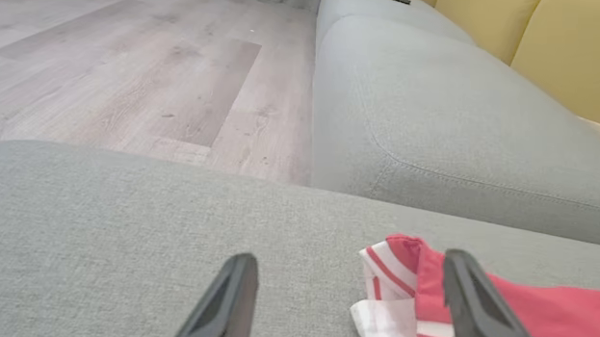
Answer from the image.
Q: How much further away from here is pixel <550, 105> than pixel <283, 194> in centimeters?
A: approx. 58.9cm
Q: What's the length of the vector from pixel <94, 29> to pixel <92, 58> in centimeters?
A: approx. 35.8cm
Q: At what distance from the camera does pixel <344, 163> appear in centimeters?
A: approx. 70.2cm
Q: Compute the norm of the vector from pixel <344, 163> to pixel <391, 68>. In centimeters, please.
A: approx. 31.1cm
